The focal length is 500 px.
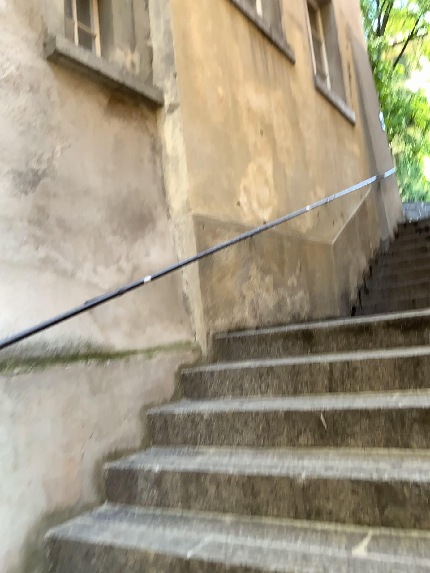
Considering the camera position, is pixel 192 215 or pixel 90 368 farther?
pixel 192 215

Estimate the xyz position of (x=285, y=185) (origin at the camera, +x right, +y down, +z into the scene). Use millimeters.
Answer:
(607, -871, 4267)

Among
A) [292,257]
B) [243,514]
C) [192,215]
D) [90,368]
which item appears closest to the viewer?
[243,514]

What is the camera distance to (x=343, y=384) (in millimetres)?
2204

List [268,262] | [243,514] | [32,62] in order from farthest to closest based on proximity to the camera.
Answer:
[268,262]
[32,62]
[243,514]

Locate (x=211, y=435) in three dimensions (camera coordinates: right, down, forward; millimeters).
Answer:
(-17, 656, 2173)

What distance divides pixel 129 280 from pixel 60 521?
1.16 m

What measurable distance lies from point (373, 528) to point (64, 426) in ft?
3.99

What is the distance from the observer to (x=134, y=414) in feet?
7.64

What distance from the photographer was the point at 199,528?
171 centimetres

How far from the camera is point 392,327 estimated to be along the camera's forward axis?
2.53 m

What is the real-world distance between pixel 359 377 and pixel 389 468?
0.61 meters

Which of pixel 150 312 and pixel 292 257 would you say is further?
pixel 292 257

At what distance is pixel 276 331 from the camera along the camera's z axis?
2765mm

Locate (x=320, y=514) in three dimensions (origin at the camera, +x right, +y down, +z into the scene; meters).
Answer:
(0.34, 0.74, 1.60)

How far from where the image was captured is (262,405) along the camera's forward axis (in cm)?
209

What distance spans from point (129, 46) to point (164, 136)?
2.09ft

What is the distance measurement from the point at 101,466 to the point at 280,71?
153 inches

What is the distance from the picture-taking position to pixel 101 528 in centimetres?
179

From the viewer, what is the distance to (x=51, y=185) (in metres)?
2.37

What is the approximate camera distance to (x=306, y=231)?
14.3ft

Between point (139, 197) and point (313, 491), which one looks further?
point (139, 197)

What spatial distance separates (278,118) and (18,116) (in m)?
2.63
